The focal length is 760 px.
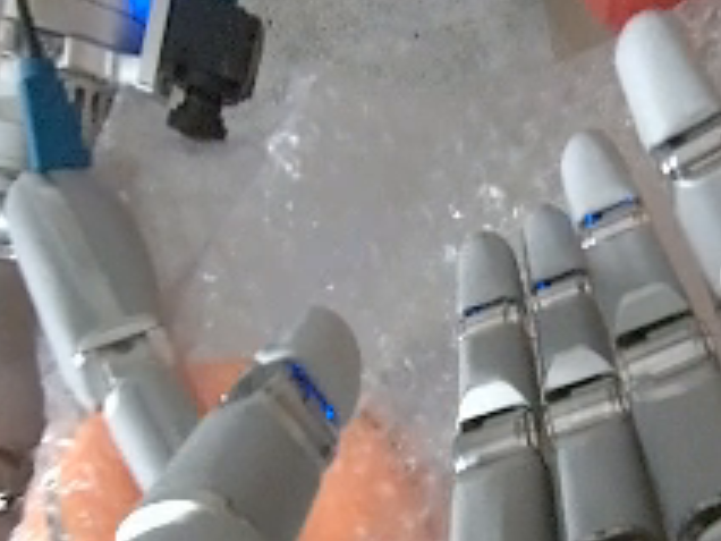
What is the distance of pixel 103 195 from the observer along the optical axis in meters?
0.23

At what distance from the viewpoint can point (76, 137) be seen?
0.23 metres

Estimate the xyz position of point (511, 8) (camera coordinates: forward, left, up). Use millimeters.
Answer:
(938, -189, 288)

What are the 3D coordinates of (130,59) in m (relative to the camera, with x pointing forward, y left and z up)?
(0.253, 0.065, 0.056)

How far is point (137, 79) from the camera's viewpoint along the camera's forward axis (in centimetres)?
24.9

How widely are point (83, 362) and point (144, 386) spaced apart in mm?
17

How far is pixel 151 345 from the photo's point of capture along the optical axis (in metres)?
0.21

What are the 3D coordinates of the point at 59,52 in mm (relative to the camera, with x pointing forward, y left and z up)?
(246, 82, 55)

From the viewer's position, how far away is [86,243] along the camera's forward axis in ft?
0.70

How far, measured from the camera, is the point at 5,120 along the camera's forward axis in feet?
0.78

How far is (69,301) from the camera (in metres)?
0.21

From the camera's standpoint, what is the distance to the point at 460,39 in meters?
0.95

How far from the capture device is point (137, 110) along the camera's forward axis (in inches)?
10.21
